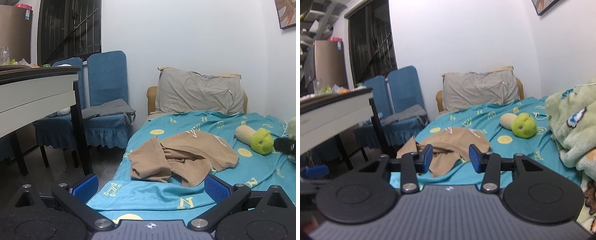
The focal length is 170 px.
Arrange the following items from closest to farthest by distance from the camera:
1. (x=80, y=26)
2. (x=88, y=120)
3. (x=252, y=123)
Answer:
(x=252, y=123), (x=88, y=120), (x=80, y=26)

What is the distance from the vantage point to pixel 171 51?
1305 mm

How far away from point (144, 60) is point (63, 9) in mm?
1241

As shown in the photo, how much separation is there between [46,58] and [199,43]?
5.365 ft

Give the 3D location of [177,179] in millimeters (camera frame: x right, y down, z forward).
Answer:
(81, 162, 425)

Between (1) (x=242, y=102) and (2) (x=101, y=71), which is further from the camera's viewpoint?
(2) (x=101, y=71)

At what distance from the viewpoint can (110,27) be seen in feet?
4.356

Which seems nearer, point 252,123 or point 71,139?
point 252,123

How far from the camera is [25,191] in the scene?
2.81 inches

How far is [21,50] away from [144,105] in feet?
5.155

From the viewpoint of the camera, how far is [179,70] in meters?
1.328

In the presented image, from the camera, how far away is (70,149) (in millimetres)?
1163

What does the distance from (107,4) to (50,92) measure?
3.934 feet

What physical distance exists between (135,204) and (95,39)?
1.563 metres

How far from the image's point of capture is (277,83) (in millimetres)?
1061

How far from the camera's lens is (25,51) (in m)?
1.412

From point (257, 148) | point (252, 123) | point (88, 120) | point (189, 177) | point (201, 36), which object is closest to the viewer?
point (189, 177)

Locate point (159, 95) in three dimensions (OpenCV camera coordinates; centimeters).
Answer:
(8.4, -18.6, 123.6)

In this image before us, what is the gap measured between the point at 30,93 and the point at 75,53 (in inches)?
49.93

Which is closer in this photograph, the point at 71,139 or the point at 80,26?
the point at 71,139

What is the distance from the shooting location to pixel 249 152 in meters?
0.557

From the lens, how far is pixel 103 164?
4.187 ft

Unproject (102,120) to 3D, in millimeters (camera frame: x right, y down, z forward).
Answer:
(-307, 3, 1085)
